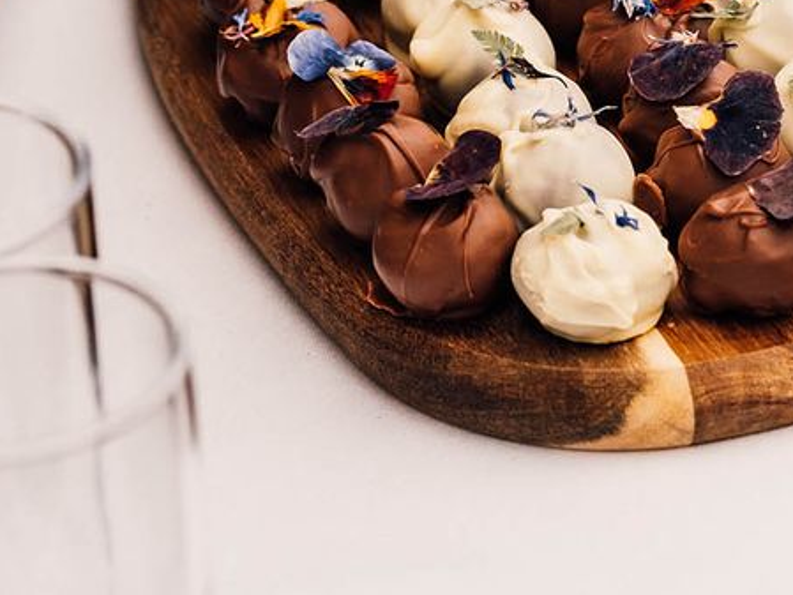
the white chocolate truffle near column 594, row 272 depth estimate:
68.8 centimeters
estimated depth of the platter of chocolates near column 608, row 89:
75.4 centimeters
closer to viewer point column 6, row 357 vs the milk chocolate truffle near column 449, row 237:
point column 6, row 357
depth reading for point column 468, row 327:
70.4 centimeters
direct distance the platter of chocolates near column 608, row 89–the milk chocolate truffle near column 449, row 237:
7.2 centimeters
